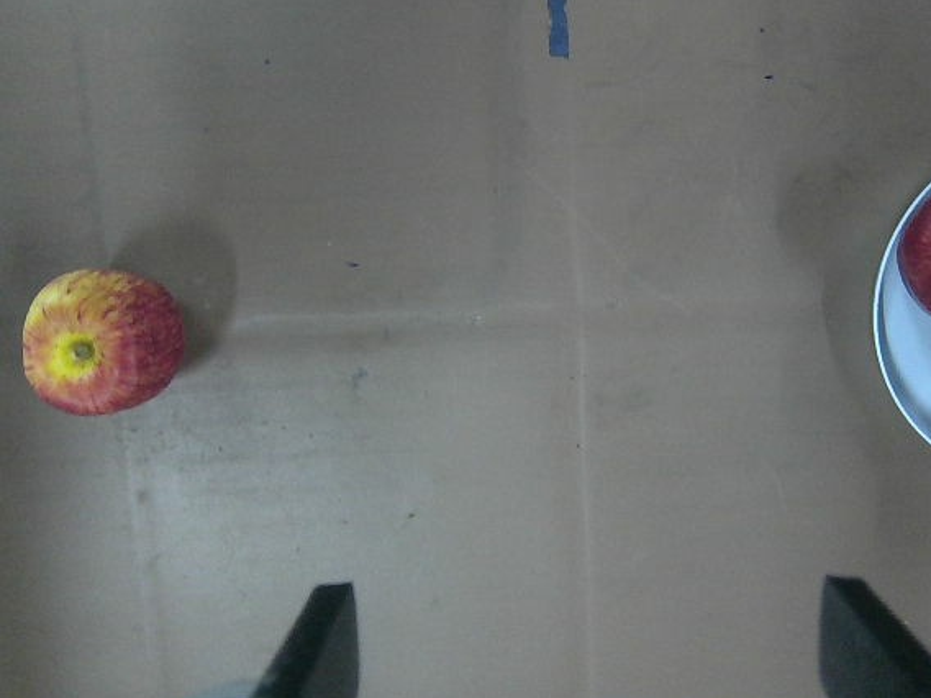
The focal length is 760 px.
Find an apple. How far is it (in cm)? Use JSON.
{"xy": [104, 333], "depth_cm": 34.6}
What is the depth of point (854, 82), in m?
0.395
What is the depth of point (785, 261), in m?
0.405
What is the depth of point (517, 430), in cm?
41.6
